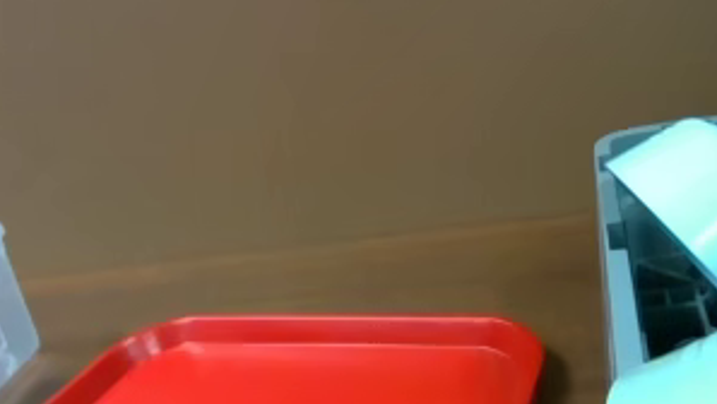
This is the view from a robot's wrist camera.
**What is the depth value of point column 198, row 364? A rough figure will do.**
Around 21 inches.

**Estimate depth: point column 253, row 183. A rough figure will do.**
Around 26 inches.

**Is point column 54, row 263 further back in the scene than point column 465, row 301?**
Yes.

**What depth would a depth sensor at the camera report for point column 70, row 333? A rough figure will do.**
Around 24 inches.

**How far into the scene is point column 212, row 270, counting from the camera? A rough figure will do.**
Around 26 inches.

